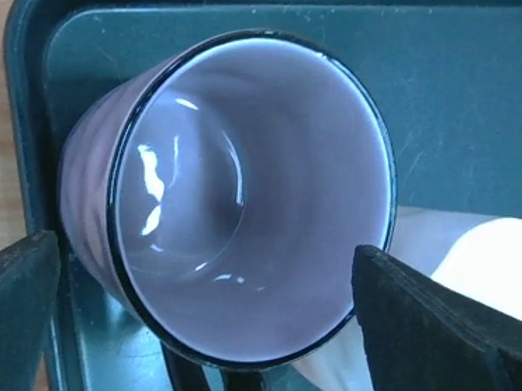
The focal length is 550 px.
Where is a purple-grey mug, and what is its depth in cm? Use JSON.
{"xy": [227, 179], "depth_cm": 22.7}
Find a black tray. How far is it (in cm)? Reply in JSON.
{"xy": [488, 66], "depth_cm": 30.2}
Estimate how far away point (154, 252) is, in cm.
21.5
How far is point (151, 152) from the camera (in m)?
0.21
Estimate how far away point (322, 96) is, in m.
0.17
